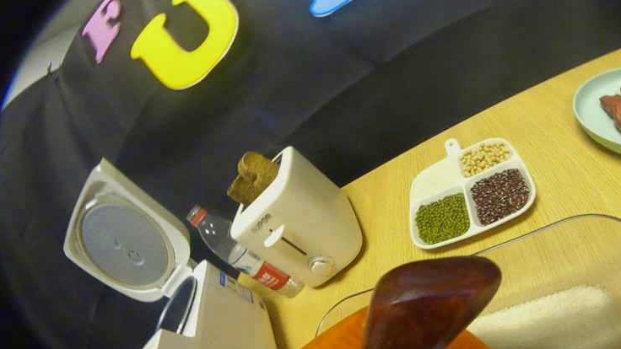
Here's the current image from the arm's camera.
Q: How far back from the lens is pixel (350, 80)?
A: 0.506 m
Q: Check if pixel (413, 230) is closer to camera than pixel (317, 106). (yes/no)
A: Yes
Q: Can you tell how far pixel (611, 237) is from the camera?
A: 0.110 m
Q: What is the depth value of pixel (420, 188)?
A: 0.354 m
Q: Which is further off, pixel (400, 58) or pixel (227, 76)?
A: Pixel (227, 76)
